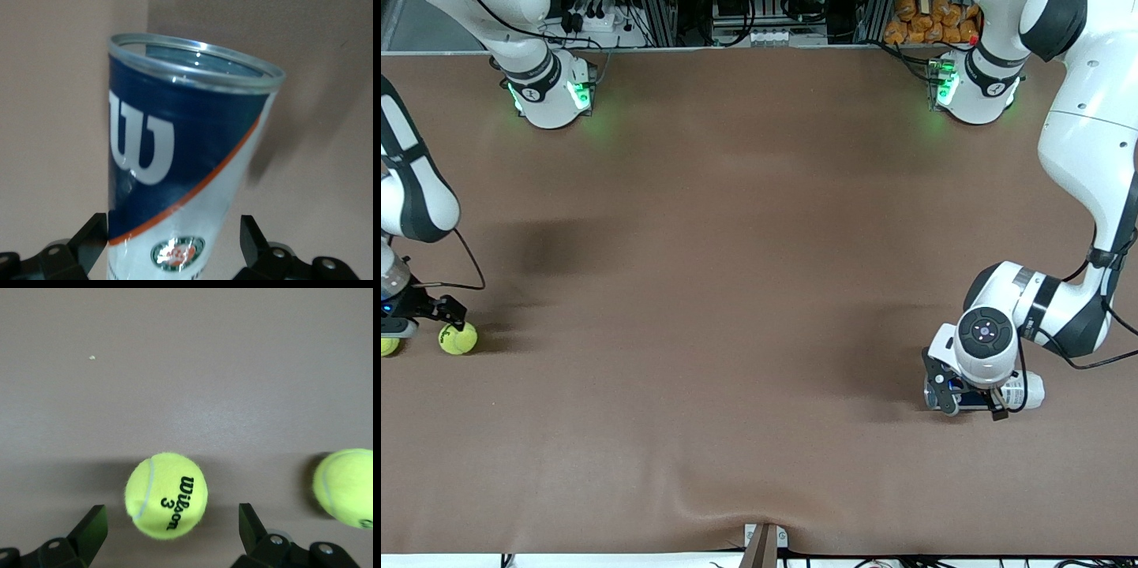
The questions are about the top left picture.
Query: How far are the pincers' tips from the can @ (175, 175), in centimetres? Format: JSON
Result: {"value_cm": 8.3}
